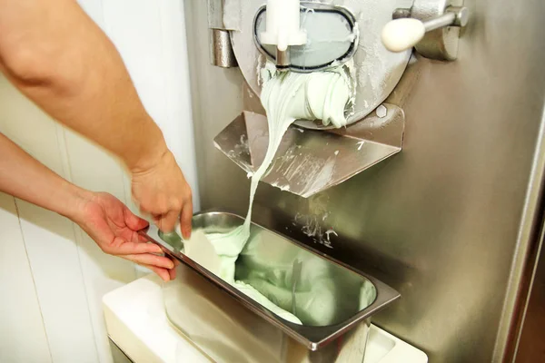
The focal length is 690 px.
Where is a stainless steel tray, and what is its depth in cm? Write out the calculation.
Location: (282, 266)
Edges: (151, 226), (371, 315)
Size in pixels = √((371 - 151)² + (315 - 226)²) = 237 px
Physical size ≈ 33.1 cm
Depth = focal length × physical size / size in pixels = 690 × 33.1 / 237 = 96.4 cm
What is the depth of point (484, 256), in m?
0.818
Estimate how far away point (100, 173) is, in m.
1.089
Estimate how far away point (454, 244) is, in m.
0.843
